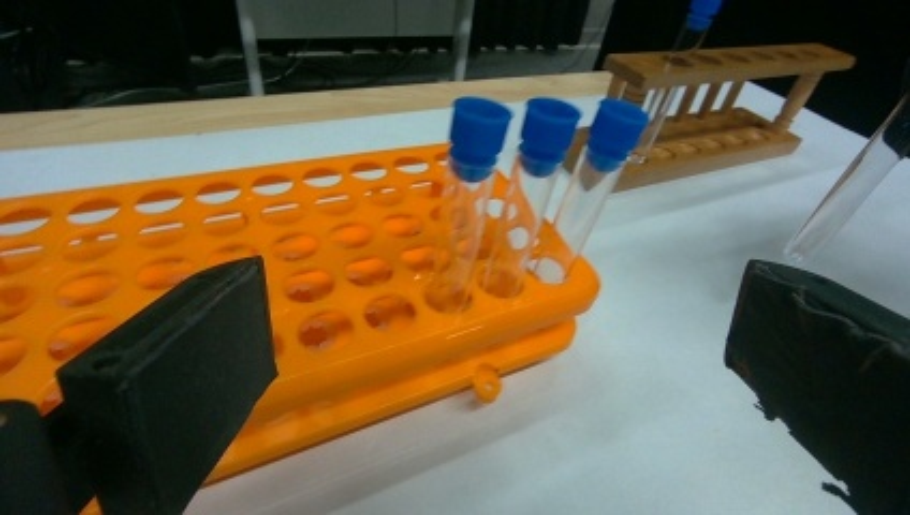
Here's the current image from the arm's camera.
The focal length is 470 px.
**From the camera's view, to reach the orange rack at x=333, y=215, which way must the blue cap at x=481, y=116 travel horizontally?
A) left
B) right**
A) left

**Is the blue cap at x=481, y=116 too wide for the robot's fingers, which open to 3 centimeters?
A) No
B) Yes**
A) No

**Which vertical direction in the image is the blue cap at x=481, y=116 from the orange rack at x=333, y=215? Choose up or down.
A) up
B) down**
A) up

